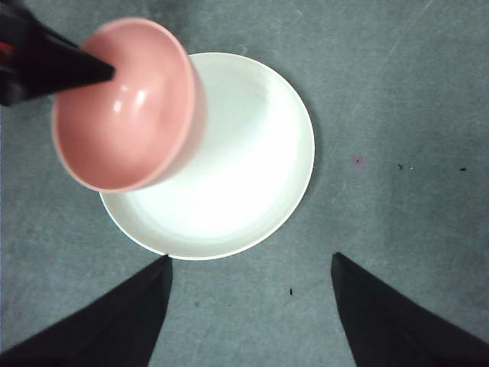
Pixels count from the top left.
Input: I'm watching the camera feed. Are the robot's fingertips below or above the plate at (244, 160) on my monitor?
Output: below
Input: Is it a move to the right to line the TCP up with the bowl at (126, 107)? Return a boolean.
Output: false
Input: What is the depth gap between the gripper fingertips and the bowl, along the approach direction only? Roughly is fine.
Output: 17 centimetres
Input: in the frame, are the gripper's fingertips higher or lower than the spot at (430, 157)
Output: lower
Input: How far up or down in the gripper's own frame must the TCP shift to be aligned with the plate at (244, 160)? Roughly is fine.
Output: 3 centimetres down
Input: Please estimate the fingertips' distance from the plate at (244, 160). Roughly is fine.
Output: 21 centimetres
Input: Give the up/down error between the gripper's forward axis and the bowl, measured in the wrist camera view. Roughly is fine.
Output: 3 centimetres up
